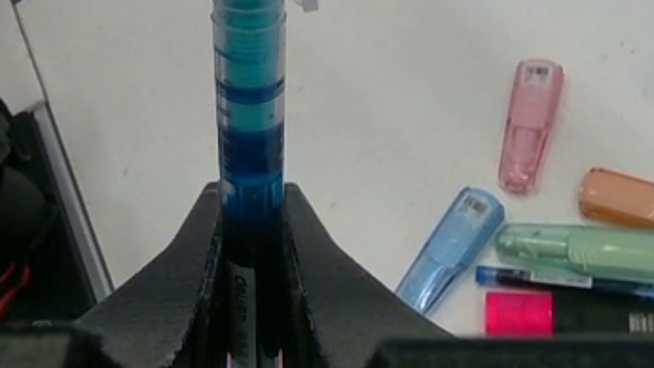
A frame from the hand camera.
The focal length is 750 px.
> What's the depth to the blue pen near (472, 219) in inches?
16.0
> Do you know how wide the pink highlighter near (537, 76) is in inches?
1.0
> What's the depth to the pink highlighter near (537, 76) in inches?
17.4
